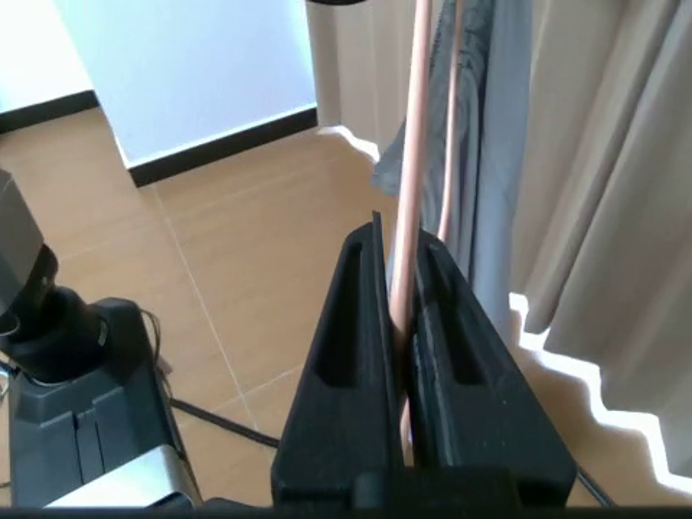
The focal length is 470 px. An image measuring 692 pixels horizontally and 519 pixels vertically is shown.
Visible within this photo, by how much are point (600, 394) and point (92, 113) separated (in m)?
2.444

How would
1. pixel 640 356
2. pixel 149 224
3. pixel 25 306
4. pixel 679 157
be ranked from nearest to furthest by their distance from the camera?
pixel 25 306
pixel 679 157
pixel 640 356
pixel 149 224

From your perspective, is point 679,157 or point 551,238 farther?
point 551,238

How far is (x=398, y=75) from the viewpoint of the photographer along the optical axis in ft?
3.975

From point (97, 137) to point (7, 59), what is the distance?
0.442 m

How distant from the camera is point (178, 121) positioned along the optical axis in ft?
5.879

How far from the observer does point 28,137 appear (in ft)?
7.282

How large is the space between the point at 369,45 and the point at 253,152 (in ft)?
2.664

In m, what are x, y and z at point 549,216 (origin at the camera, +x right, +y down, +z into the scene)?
(0.439, -0.091, 0.991)

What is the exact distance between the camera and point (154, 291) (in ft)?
4.865

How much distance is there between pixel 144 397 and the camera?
0.480 metres

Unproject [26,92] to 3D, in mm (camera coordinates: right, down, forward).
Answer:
(-1425, -745, 2108)

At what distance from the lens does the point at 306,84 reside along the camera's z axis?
1.931 metres

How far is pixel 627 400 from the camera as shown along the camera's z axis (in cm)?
103.0

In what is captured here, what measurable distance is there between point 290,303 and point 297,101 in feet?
3.227

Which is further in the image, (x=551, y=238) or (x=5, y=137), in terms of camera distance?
(x=5, y=137)

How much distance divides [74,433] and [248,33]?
5.234 ft

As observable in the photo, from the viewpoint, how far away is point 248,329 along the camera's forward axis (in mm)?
1345

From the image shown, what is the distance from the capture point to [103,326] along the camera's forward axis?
0.510 meters

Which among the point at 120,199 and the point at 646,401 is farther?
the point at 120,199

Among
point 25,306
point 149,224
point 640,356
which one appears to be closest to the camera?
point 25,306

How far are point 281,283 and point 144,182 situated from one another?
82.3 cm

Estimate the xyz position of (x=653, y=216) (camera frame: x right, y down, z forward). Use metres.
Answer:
(0.528, -0.073, 0.781)
